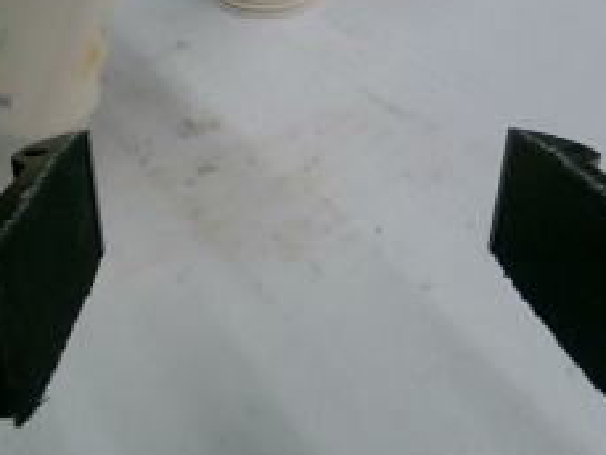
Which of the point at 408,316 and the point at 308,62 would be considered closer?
the point at 408,316

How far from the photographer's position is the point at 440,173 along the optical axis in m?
0.27

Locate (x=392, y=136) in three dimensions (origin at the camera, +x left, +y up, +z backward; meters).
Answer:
(-0.043, 0.044, -0.280)

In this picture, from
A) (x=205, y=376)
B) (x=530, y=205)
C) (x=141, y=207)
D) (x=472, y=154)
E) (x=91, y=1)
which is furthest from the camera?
(x=472, y=154)

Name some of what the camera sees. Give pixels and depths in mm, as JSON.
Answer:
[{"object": "held cup", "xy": [22, 1], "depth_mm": 165}]

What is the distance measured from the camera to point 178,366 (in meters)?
0.20

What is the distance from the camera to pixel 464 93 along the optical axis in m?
0.30

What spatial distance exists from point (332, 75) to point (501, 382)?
18.0 cm

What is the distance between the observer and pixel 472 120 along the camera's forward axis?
289mm

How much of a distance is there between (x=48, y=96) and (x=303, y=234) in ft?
0.37

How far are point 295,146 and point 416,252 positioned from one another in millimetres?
79

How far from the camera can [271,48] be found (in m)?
0.33

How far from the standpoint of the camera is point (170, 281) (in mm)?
224

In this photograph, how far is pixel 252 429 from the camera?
18.9 cm

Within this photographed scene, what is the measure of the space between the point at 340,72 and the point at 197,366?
18.3cm

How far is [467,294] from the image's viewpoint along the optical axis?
224 millimetres

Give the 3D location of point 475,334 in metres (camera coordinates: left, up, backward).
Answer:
(-0.061, -0.038, -0.214)

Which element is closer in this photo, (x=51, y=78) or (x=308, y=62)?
(x=51, y=78)
